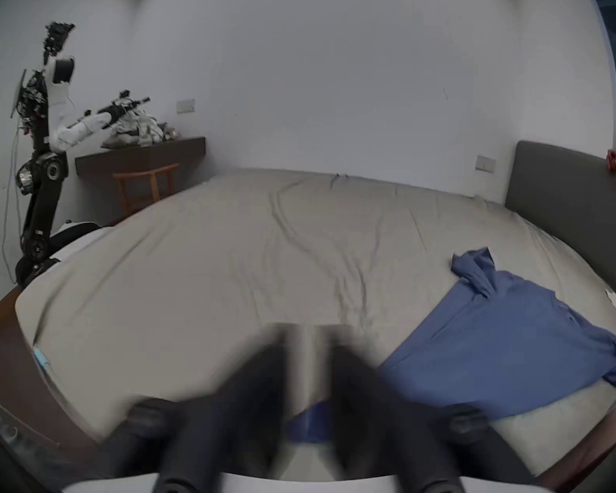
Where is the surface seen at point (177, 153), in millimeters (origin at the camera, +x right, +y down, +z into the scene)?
(-805, -554, 1143)

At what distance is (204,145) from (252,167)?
41.7 centimetres

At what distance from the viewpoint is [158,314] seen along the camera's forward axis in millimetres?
329

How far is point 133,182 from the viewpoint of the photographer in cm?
111.4

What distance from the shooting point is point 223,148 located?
1.402 m

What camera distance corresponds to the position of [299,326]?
0.349 metres

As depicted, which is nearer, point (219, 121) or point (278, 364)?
point (278, 364)

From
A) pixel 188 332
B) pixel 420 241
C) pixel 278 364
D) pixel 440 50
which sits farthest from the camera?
pixel 440 50

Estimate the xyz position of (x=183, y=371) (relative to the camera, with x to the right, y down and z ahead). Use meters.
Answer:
(-0.172, 0.177, 0.252)

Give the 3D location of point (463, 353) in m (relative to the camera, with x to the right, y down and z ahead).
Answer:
(0.255, 0.183, 0.288)

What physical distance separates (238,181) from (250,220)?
50.6cm

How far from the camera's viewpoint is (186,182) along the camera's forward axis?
1.570 m

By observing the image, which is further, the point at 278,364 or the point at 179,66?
the point at 179,66

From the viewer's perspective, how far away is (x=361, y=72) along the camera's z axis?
103.9 cm

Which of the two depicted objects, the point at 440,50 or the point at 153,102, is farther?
the point at 153,102

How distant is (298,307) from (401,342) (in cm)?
18.6

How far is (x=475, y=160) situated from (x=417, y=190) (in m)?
0.533

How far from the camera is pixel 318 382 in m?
0.256

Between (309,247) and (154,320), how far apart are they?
1.288 feet

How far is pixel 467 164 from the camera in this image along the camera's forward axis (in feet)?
3.888

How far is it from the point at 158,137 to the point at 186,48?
80.5cm

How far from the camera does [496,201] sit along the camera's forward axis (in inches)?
49.21

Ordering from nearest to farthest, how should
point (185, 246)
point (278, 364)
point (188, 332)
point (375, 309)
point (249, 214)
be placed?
point (278, 364) → point (188, 332) → point (375, 309) → point (185, 246) → point (249, 214)
